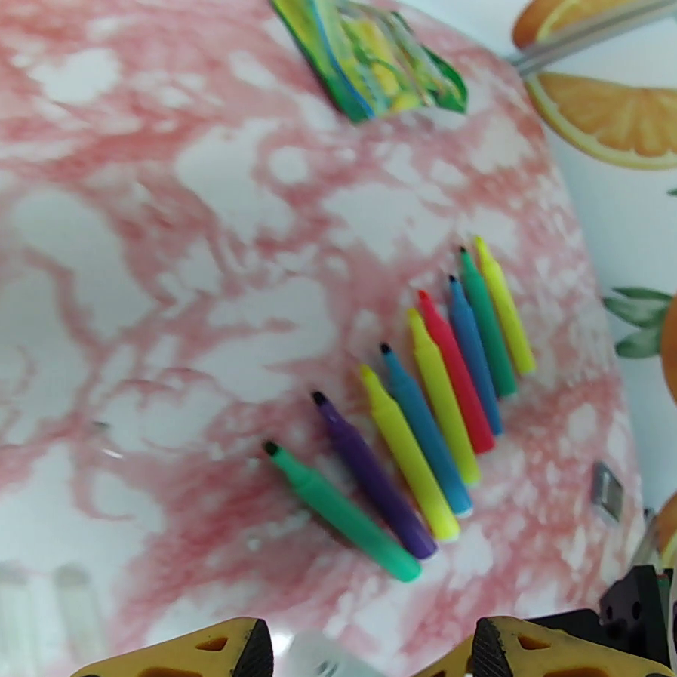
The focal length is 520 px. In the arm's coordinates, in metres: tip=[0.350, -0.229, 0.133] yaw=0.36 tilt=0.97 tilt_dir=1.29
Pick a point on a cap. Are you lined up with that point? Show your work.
Cap: at (328, 667)
Going straight down, the gripper lands at: (134, 562)
Gap right in the image ≈ 0.010 m
Gap up in the image ≈ -0.014 m
Image right, in the arm's axes = (cos(yaw), sin(yaw)) = (cos(0.36), sin(0.36)) = (0.936, 0.352)
Image up, in the arm's axes = (-sin(yaw), cos(yaw)) = (-0.352, 0.936)
Move = gap right × image right + gap up × image up = 0.010 × (0.936, 0.352) + (-0.014) × (-0.352, 0.936) = (0.014, -0.010) m
Goal = tip + move = (0.350, -0.229) + (0.014, -0.010) = (0.364, -0.239) m
Length of the move = √(0.014² + (-0.010)²) = 0.017 m
Lined up (within 0.02 m)? 0.017 < 0.02, so yes
